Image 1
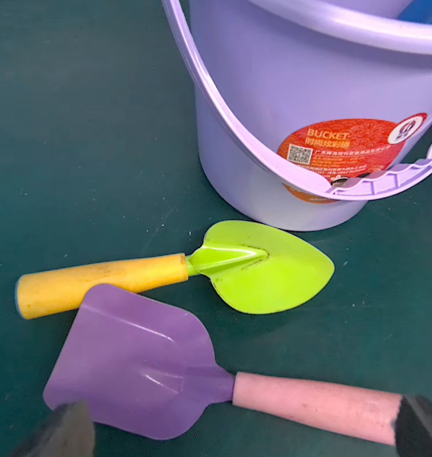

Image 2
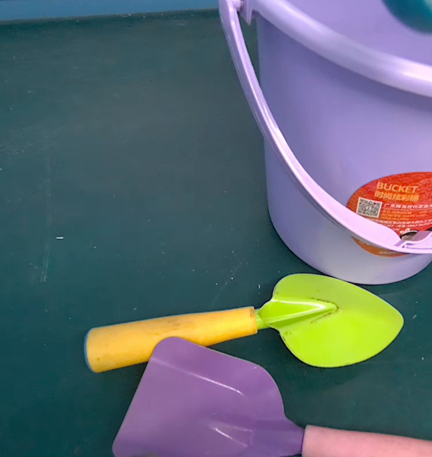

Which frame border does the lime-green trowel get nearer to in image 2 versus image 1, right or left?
Right
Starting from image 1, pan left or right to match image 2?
Left
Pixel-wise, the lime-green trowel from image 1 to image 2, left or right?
Right
